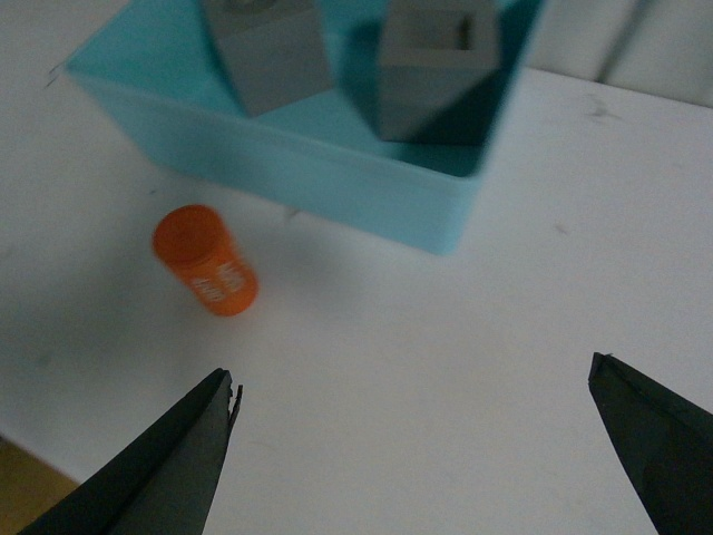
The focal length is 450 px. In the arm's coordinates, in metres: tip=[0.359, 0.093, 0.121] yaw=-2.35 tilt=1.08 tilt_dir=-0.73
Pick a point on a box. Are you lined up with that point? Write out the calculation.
Box: pixel (313, 155)
Spot straight below the gripper: (389, 482)
Gap right in the picture ≈ -0.046 m
Gap up in the picture ≈ 0.178 m
Picture right, in the arm's axes = (cos(yaw), sin(yaw)) = (cos(-2.35), sin(-2.35)) = (-0.703, -0.711)
Picture up, in the arm's axes = (-sin(yaw), cos(yaw)) = (0.711, -0.703)
Move = gap right × picture right + gap up × picture up = -0.046 × (-0.703, -0.711) + 0.178 × (0.711, -0.703) = (0.159, -0.092) m
Target = tip + move = (0.359, 0.093) + (0.159, -0.092) = (0.518, 0.001) m
Distance to move = √(0.159² + (-0.092)²) = 0.184 m
Lined up (within 0.02 m)? 0.184 ≥ 0.02, so no
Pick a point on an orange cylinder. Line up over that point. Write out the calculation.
Orange cylinder: pixel (194, 244)
Spot straight below the gripper: (389, 482)
Gap right in the picture ≈ -0.116 m
Gap up in the picture ≈ 0.120 m
Picture right, in the arm's axes = (cos(yaw), sin(yaw)) = (cos(-2.35), sin(-2.35)) = (-0.703, -0.711)
Picture up, in the arm's axes = (-sin(yaw), cos(yaw)) = (0.711, -0.703)
Move = gap right × picture right + gap up × picture up = -0.116 × (-0.703, -0.711) + 0.120 × (0.711, -0.703) = (0.167, -0.002) m
Target = tip + move = (0.359, 0.093) + (0.167, -0.002) = (0.526, 0.091) m
Distance to move = √(0.167² + (-0.002)²) = 0.167 m
Lined up already (within 0.02 m)? 0.167 ≥ 0.02, so no
